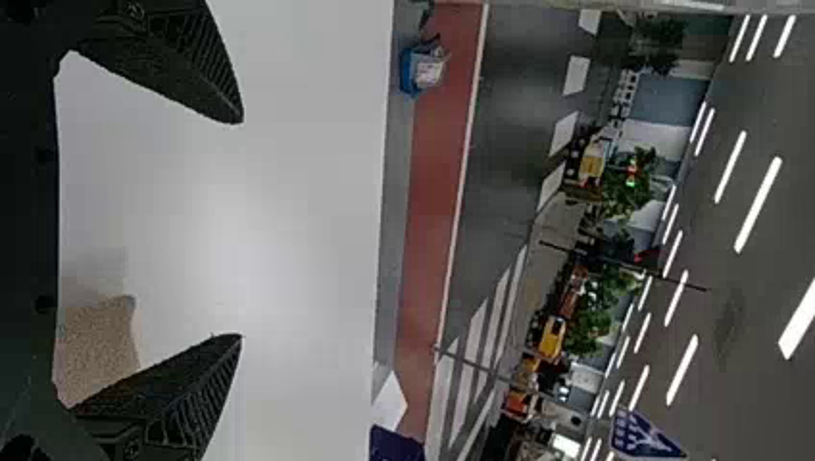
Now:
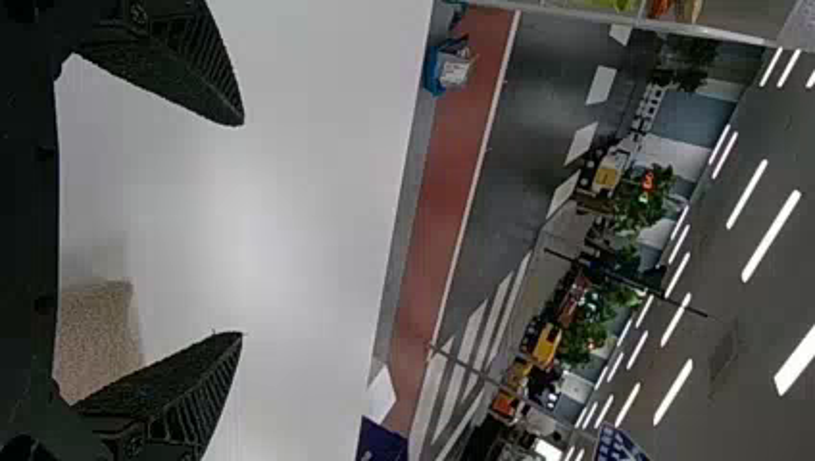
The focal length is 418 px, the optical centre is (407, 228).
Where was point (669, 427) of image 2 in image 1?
[682, 407]
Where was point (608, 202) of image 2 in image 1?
[596, 190]
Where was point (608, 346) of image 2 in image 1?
[613, 333]
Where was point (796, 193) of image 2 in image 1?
[777, 160]
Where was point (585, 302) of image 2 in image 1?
[585, 291]
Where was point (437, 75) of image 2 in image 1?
[412, 76]
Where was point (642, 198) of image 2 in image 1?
[629, 182]
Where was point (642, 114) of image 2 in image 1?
[620, 100]
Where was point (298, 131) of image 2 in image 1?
[273, 114]
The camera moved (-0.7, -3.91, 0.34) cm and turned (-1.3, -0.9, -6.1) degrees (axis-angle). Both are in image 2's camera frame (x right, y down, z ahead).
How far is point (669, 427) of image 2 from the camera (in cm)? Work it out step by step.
Same point in image 1: (682, 407)
Lens distortion: small
With the camera's turn undone = (682, 407) rotated by (1.3, 0.9, 6.1) degrees = (668, 426)
Shift in x = 668 - 669 = -1 px, too small to triangulate
Depth: about 553.4 cm
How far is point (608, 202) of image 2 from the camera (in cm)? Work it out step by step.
Same point in image 1: (596, 190)
Lens distortion: small
With the camera's turn undone = (596, 190) rotated by (1.3, 0.9, 6.1) degrees = (608, 201)
Shift in y = 201 - 202 = -1 px, too small to triangulate
Depth: about 860.8 cm
